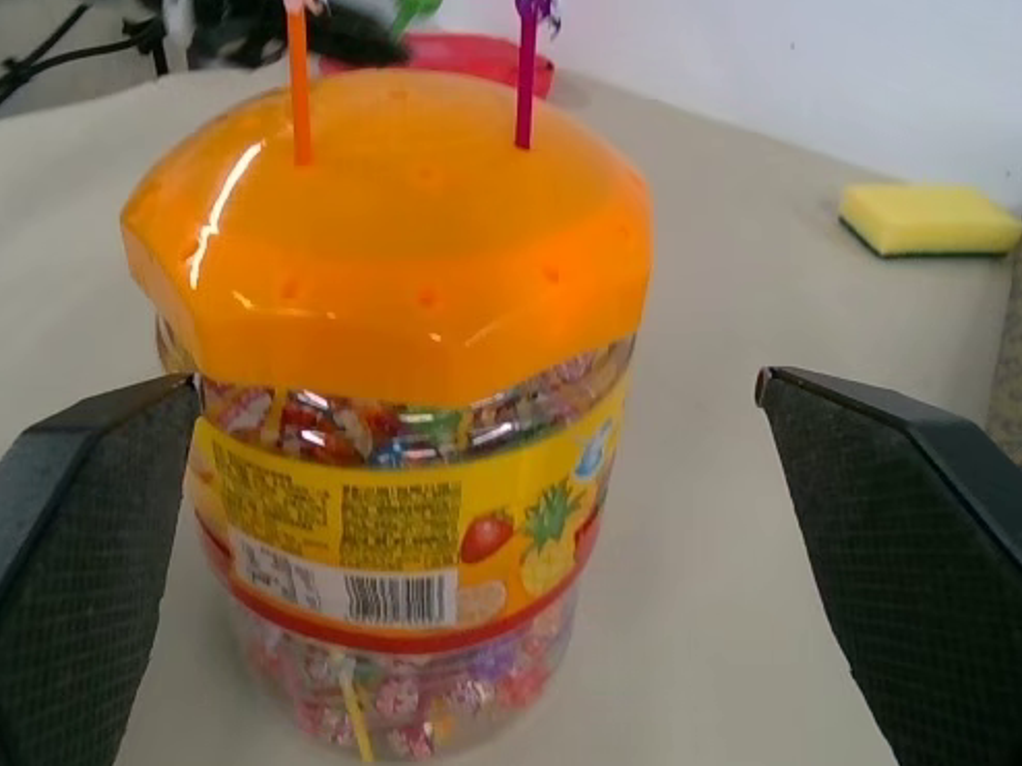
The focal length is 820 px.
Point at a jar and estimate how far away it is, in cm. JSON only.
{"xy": [402, 315], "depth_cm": 15.3}
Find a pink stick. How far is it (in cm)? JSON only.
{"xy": [530, 21], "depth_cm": 17.1}
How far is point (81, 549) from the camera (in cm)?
6.8
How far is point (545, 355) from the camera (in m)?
0.162
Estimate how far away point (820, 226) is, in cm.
55.6
